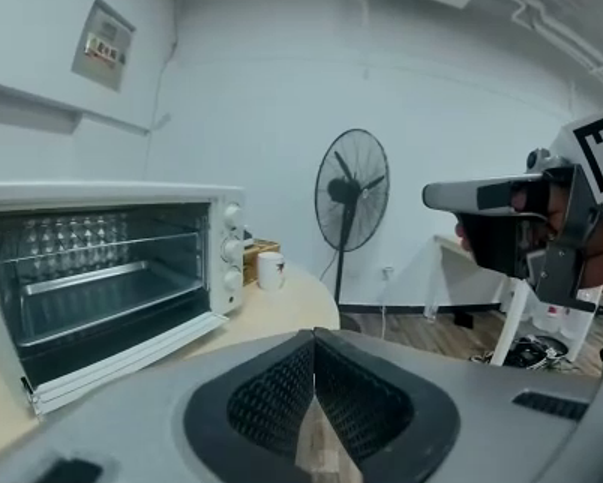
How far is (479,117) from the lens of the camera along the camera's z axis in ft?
4.926

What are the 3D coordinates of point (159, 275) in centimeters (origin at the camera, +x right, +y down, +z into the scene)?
(-31.1, 7.9, 45.6)

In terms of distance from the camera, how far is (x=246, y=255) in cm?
62.9

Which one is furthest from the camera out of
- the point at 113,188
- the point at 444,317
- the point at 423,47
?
the point at 444,317

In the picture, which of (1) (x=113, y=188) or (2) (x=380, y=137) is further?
(2) (x=380, y=137)

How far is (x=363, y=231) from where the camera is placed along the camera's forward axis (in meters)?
1.582

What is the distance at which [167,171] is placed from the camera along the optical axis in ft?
5.806

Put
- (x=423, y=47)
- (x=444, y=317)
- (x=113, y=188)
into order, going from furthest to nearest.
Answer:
1. (x=444, y=317)
2. (x=423, y=47)
3. (x=113, y=188)

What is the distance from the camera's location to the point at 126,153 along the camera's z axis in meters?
1.486

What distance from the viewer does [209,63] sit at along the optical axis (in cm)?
156.4

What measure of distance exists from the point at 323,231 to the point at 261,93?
1275mm

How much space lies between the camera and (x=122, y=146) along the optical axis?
1.425 metres

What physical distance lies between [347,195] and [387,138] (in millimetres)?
674

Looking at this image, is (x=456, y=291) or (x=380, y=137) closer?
(x=380, y=137)

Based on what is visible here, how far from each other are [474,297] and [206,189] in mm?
2470

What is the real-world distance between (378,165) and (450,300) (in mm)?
1459

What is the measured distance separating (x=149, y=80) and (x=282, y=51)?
1183 mm

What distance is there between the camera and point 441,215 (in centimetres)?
172.4

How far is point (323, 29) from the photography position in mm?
1441

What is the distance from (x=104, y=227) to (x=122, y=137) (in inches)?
62.07

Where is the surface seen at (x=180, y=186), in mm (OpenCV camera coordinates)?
(-183, -80, 313)

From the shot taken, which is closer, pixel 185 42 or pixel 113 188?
pixel 113 188

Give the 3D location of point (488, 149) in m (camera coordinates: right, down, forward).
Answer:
(1.658, -0.783, 1.558)
